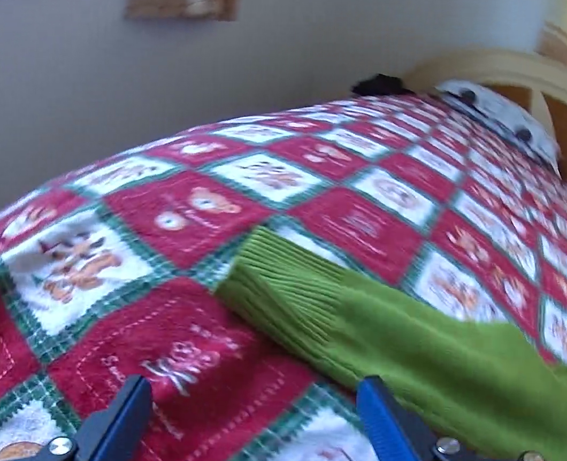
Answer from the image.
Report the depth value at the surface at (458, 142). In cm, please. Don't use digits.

Sixty-eight centimetres.

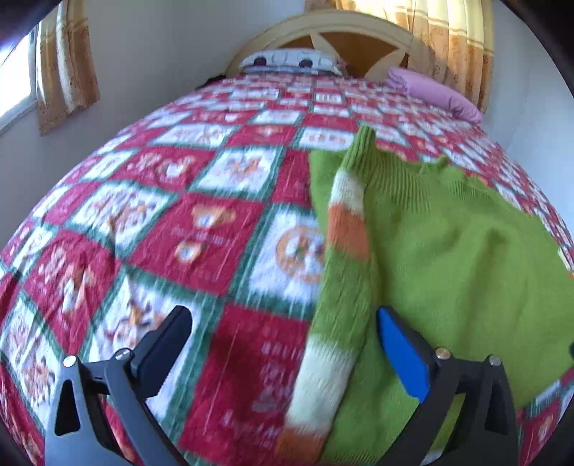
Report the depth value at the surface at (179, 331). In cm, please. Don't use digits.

Nine centimetres.

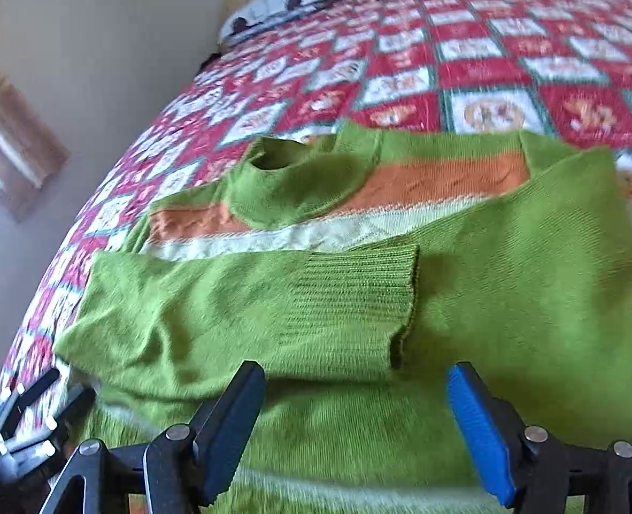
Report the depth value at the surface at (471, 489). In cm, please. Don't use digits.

Eight centimetres.

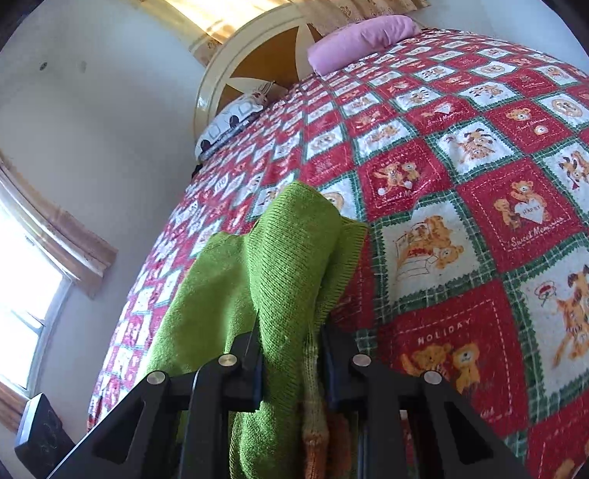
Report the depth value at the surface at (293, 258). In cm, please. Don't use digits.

Nine centimetres.

